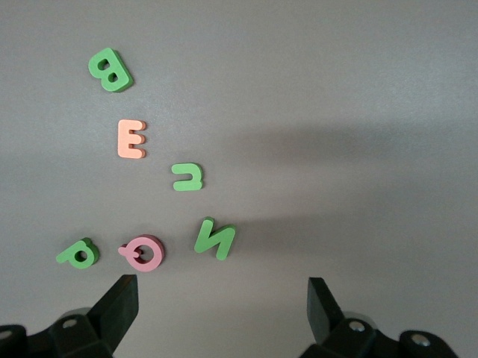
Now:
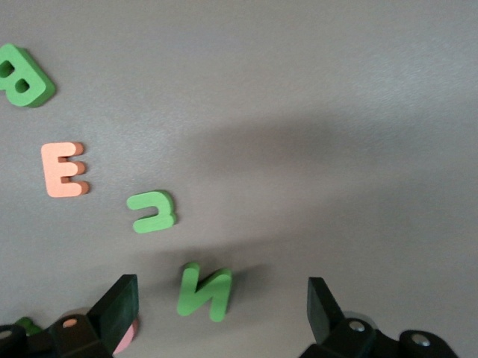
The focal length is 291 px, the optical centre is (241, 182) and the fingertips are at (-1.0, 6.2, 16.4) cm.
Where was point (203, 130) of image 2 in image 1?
[232, 126]
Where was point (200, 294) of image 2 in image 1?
[211, 239]
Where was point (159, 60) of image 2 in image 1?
[208, 72]
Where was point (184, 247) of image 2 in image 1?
[206, 205]
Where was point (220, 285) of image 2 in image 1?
[227, 235]
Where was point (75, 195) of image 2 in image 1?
[135, 157]
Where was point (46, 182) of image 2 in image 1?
[118, 146]
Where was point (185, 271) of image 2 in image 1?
[204, 222]
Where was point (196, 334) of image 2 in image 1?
[204, 267]
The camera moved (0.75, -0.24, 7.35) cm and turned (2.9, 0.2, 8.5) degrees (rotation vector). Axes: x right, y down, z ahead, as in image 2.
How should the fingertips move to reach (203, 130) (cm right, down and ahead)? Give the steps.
In image 1: (232, 126)
Lens distortion: small
Corrected for the turn = (232, 126) rotated by (-2.9, -0.2, -8.5) degrees = (224, 143)
Shift in x = 224 - 203 = 21 px
Pixels from centre = 224 - 241 = -17 px
Depth = (focal length * move right - pixels from centre * move ahead) / shift = (291 * 0.75 - (-17) * 7.35) / 21 = (218.25 - (-124.95)) / 21 = 343.2 / 21 = 16.3 cm
Right of the camera = (x - centre x) * depth / focal length = (203 - 241) * 16.3 / 291 = -2.1 cm
Down from the camera = (y - centre y) * depth / focal length = (130 - 182) * 16.3 / 291 = -2.9 cm
Offset = (right, down, depth) - fingertips = (-2.1, -2.9, 16.3) - (-1.0, 6.2, 16.4) = (-1.1, -9.1, -0.1) cm
If I closed now, would that point be between the fingertips? no
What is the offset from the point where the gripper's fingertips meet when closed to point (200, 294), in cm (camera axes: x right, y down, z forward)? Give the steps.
In image 1: (211, 239)
Lens distortion: small
Corrected for the turn = (211, 239) rotated by (-2.9, -0.2, -8.5) degrees = (220, 258)
Shift in y = 258 - 294 = -36 px
Pixels from centre = 258 - 182 = 76 px
Depth = (focal length * move down - pixels from centre * move ahead) / shift = (291 * (-0.24) - 76 * 7.35) / (-36) = (-69.84 - 558.6) / (-36) = -628.44 / (-36) = 17.5 cm
Right of the camera = (x - centre x) * depth / focal length = (200 - 241) * 17.5 / 291 = -2.5 cm
Down from the camera = (y - centre y) * depth / focal length = (294 - 182) * 17.5 / 291 = 6.7 cm
Offset = (right, down, depth) - fingertips = (-2.5, 6.7, 17.5) - (-1.0, 6.2, 16.4) = (-1.5, 0.5, 1.1) cm
If I closed now, would that point be between the fingertips? maybe
